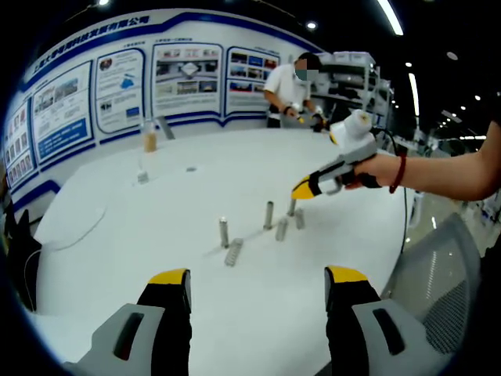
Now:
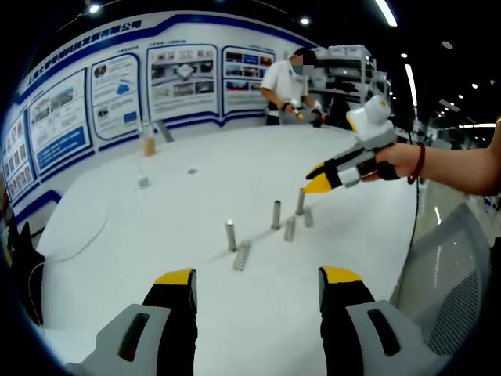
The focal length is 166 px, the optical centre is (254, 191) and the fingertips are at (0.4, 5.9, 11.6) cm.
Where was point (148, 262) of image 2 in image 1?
[143, 255]
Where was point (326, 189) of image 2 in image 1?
[309, 196]
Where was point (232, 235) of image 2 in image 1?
[225, 232]
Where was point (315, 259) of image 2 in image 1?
[304, 259]
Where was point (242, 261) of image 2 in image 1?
[233, 257]
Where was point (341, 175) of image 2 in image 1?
[321, 186]
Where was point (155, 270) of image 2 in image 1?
[150, 264]
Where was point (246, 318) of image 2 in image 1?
[236, 312]
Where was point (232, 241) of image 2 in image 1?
[224, 238]
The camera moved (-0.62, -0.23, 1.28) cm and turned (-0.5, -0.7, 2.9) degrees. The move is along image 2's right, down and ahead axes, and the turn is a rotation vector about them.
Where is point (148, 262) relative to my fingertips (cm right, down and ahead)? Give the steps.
Match in image 1: (143, 255)
Lens distortion: too large to triangulate
Depth by eye ≈ 22.1 cm
Right of the camera ≈ -18.0 cm
Down from the camera ≈ 11.9 cm
From the fingertips = (right, down, depth) - fingertips = (-18.0, 11.9, 22.1) - (0.4, 5.9, 11.6) = (-18.4, 6.0, 10.5) cm
Would the fingertips close on that exact spot? no
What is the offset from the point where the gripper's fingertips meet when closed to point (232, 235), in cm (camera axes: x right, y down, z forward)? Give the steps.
Match in image 1: (225, 232)
Lens distortion: small
Without the rotation = (225, 232) rotated by (0.5, 0.7, -2.9) degrees = (229, 232)
Shift in x = 229 - 232 = -3 px, too small to triangulate
Depth by eye ≈ 23.8 cm
Right of the camera ≈ -3.3 cm
Down from the camera ≈ 6.4 cm
From the fingertips = (right, down, depth) - fingertips = (-3.3, 6.4, 23.8) - (0.4, 5.9, 11.6) = (-3.7, 0.5, 12.2) cm
Would the fingertips close on that exact spot? no
